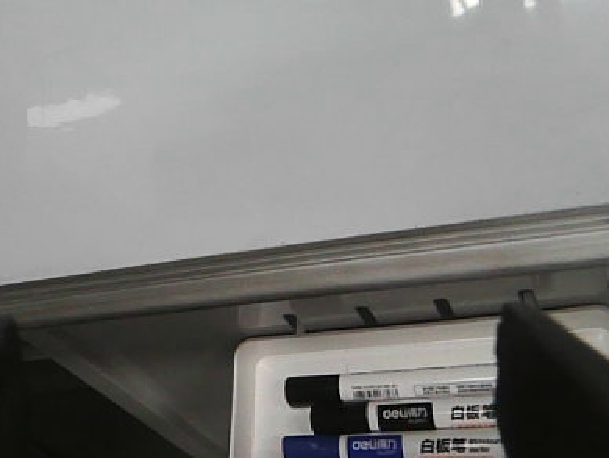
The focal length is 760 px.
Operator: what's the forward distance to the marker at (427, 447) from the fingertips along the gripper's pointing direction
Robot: 20.4 cm.
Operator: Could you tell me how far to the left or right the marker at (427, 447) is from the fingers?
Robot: Close to 8.6 cm to the right.
